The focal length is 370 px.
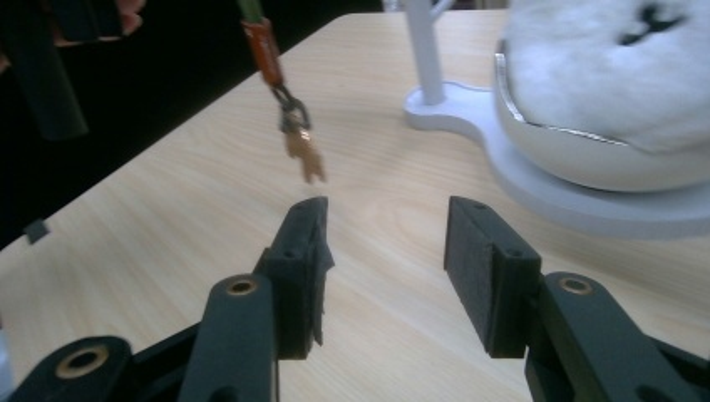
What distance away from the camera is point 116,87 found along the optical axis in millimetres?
562

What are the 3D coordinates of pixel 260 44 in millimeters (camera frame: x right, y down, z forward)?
(-52, -87, 201)

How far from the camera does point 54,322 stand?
290 millimetres

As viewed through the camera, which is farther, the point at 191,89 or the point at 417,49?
the point at 191,89

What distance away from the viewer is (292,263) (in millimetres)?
72

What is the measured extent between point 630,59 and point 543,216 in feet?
0.335

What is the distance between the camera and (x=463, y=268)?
9.2 centimetres

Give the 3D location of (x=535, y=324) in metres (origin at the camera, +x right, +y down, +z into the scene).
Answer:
(0.036, 0.024, 0.072)

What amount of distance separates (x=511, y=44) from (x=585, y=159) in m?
0.077

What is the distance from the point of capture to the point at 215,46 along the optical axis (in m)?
0.654

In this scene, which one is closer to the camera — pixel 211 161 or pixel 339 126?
pixel 339 126

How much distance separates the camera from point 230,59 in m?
0.683

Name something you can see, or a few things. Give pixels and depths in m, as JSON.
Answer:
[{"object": "small brass key", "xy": [305, 156], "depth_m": 0.251}, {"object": "orange tag", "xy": [262, 46], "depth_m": 0.202}]

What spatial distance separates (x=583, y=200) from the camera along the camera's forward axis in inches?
8.14

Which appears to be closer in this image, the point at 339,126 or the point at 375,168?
the point at 375,168

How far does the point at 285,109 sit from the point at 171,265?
0.167 meters

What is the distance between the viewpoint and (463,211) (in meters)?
0.092

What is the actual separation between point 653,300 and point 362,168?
0.686 feet
